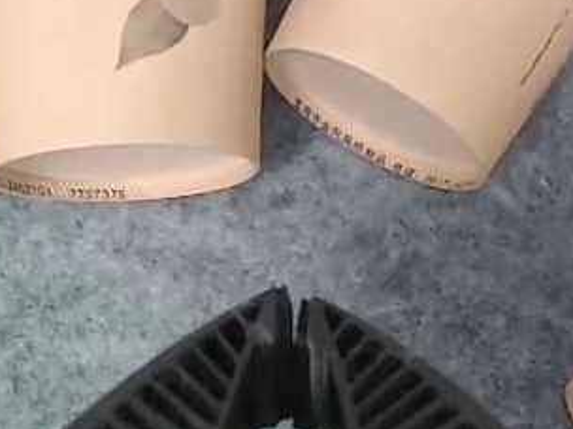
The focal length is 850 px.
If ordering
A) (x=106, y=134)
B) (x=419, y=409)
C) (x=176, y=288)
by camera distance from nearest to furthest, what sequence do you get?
(x=419, y=409) → (x=106, y=134) → (x=176, y=288)

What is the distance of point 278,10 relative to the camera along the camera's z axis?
0.21 meters

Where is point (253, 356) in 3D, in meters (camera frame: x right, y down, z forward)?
(-0.004, 0.019, 0.117)

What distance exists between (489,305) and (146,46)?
9.5 cm

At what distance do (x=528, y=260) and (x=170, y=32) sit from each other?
0.318 feet

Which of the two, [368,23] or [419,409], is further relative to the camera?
[368,23]

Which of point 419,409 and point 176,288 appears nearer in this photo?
point 419,409

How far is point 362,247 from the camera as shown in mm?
191

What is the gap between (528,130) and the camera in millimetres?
202

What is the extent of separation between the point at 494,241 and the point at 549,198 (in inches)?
0.69

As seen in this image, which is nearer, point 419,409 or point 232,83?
point 419,409

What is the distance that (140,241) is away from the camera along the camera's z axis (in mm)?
189

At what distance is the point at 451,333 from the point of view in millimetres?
187

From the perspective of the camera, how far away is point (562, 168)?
0.20 meters

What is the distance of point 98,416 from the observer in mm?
102

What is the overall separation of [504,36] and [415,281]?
6.1cm

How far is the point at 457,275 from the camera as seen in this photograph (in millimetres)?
191

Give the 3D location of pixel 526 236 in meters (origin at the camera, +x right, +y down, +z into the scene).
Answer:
(0.055, 0.005, 0.194)

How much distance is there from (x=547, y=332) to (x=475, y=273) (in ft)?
0.07

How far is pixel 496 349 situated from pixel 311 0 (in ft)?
0.28

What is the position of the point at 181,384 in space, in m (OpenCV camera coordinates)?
(-0.013, 0.022, 0.111)

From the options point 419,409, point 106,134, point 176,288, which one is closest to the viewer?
point 419,409

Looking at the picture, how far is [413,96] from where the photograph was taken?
14.9 cm
